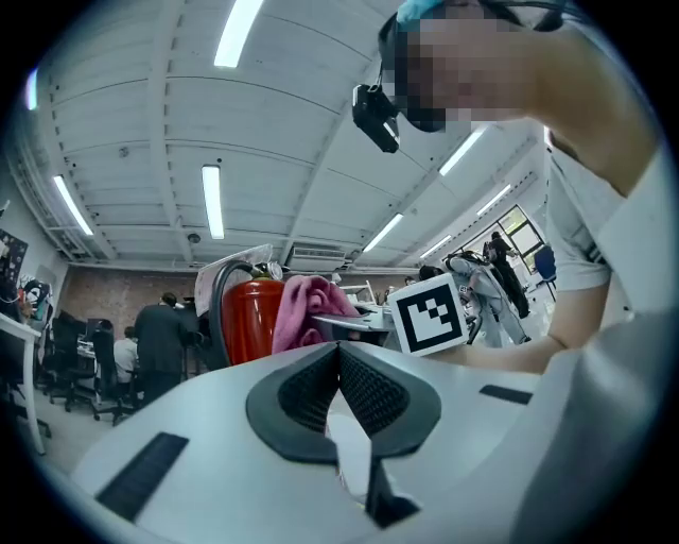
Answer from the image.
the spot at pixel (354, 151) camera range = 200 cm
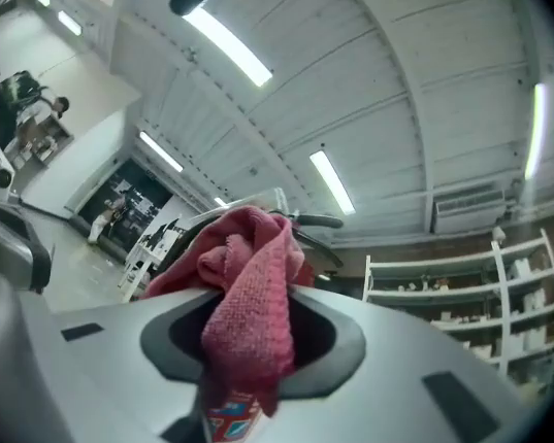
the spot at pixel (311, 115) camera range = 183 cm
